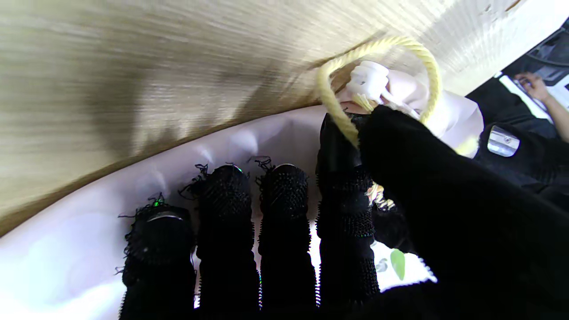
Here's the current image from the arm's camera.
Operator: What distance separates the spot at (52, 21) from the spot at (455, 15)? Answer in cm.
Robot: 18.9cm
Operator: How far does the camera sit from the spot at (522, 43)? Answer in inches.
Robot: 15.9in
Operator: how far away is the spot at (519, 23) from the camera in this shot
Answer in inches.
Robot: 10.2in
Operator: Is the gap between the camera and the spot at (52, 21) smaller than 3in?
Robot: yes
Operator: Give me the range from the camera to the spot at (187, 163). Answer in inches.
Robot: 3.8in
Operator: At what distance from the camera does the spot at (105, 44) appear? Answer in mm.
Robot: 51mm
